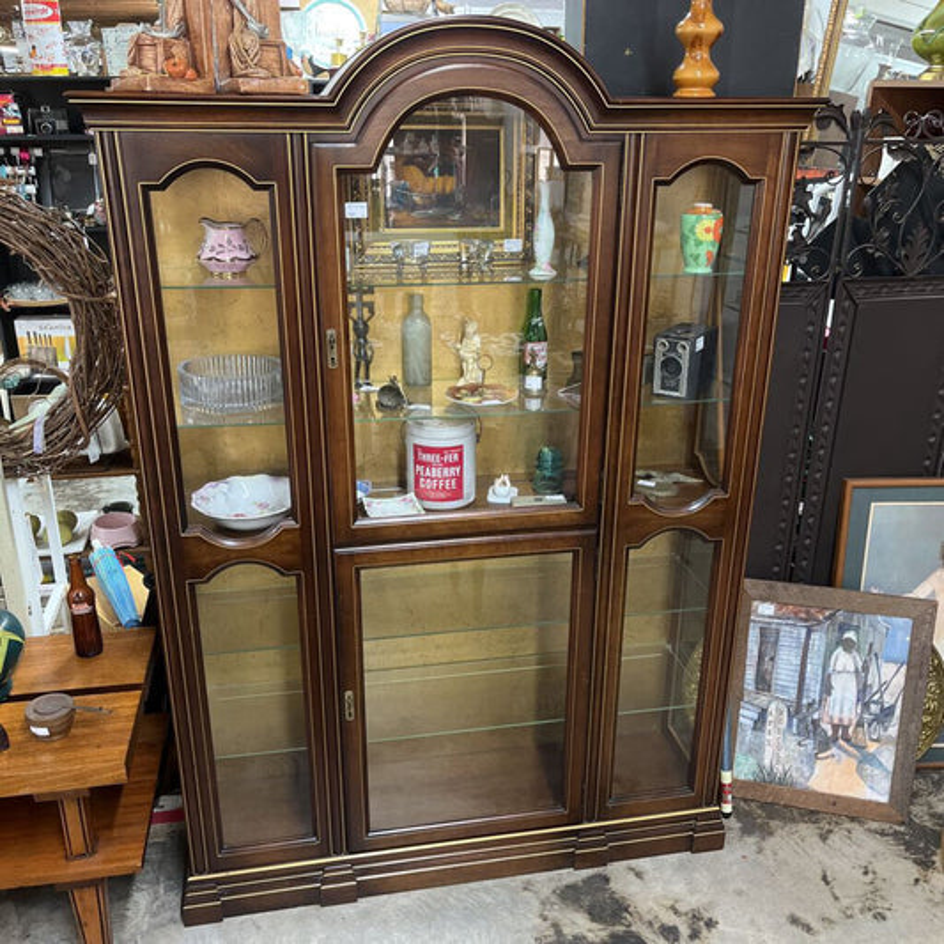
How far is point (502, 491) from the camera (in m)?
1.947
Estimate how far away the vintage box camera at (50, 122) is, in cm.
435.2
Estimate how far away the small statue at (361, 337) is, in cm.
180.8
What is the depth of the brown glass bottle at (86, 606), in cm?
201.6
